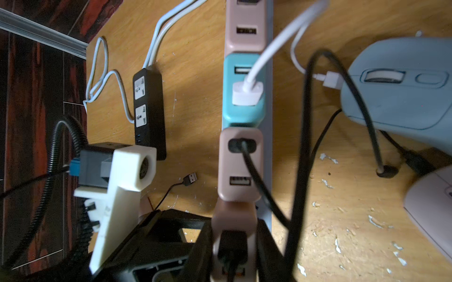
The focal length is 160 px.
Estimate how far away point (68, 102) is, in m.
0.550
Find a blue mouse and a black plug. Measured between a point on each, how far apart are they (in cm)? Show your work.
Blue mouse: pixel (401, 83), depth ≈ 10.2 cm
Black plug: pixel (232, 242), depth ≈ 6.9 cm
Offset across the image ≈ 13.4 cm
Depth offset = 10.2 − 6.9 = 3.3 cm
Total distance = √(offset across the image² + depth offset²) = √(13.4² + 3.3²) = 13.8 cm
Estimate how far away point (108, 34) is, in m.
0.443
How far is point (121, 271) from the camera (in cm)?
10.7
